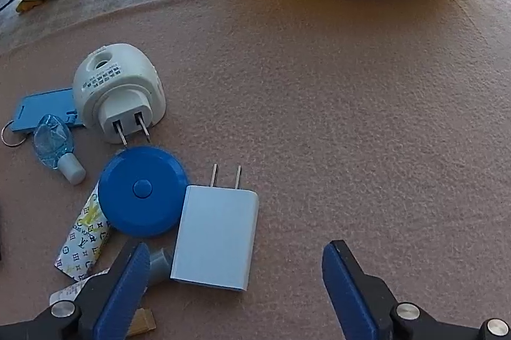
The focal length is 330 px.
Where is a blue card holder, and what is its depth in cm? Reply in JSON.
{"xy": [41, 113], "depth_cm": 21.6}
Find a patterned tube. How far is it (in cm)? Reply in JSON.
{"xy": [84, 237], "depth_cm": 16.3}
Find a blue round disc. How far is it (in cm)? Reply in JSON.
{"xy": [142, 190], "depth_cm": 16.3}
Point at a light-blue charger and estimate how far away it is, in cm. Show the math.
Position in the image: (216, 237)
Endpoints: (208, 286), (223, 187)
Span in the image = √((223 - 208)² + (286 - 187)²) = 100 px
True span ≈ 4.6 cm
Depth = focal length × true span / span in the image = 330 × 4.6 / 100 = 15.2 cm
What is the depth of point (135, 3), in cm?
26.7
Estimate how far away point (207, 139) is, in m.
0.193
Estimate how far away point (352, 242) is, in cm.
15.4
